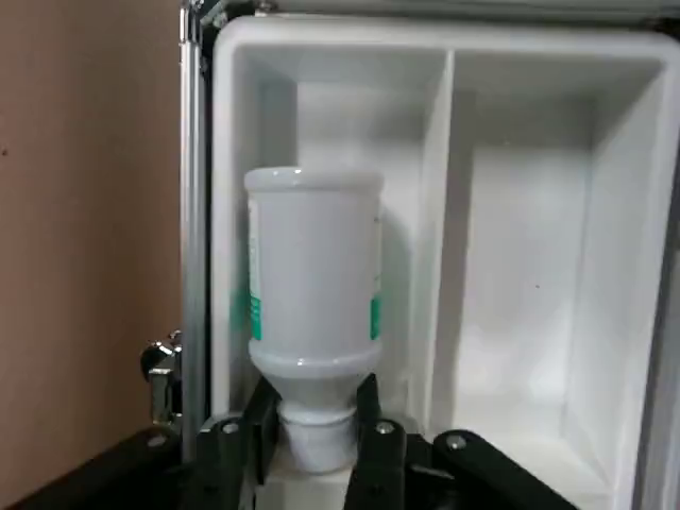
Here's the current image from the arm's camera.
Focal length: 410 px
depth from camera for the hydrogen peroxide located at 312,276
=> Approximately 11.9 centimeters.
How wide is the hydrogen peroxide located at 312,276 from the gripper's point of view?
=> Approximately 4.1 centimeters.
